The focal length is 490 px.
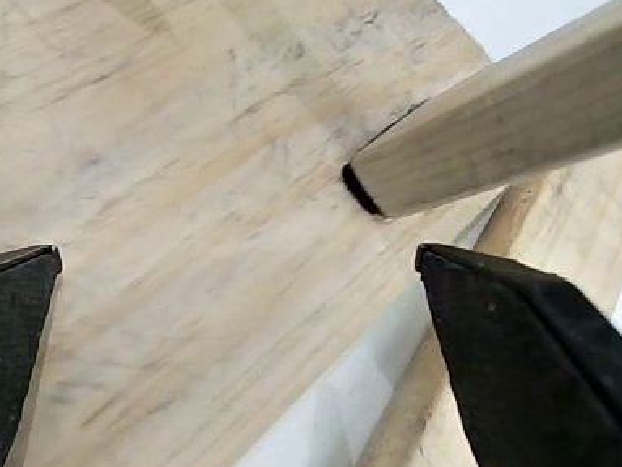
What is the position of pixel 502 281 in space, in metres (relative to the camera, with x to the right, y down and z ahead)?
(0.028, 0.007, 0.076)

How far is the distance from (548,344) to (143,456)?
2.92 inches

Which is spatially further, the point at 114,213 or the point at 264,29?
the point at 264,29

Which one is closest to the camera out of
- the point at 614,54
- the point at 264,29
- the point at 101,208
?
the point at 614,54

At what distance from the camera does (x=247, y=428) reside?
0.105m

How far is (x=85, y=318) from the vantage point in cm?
9.7

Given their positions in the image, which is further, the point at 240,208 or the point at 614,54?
the point at 240,208

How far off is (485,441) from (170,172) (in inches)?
3.27

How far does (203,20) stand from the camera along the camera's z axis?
0.131 metres

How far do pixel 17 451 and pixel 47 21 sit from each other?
0.098 metres

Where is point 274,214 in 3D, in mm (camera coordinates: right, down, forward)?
(-9, -5, 121)

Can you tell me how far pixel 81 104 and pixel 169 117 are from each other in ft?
0.068

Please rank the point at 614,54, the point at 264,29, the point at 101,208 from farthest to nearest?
the point at 264,29
the point at 101,208
the point at 614,54

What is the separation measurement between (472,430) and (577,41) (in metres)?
0.065

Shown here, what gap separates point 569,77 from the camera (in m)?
0.088

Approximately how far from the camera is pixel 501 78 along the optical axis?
3.91 inches

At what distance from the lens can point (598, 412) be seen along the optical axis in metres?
0.059

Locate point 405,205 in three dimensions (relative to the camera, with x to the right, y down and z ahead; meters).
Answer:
(0.022, -0.007, 0.122)

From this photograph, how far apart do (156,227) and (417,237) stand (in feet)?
0.225

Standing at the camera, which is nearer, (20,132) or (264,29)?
(20,132)

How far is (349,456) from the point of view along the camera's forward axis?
11.7 cm

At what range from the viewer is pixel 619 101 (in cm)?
8.5

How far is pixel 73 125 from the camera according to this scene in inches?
4.29
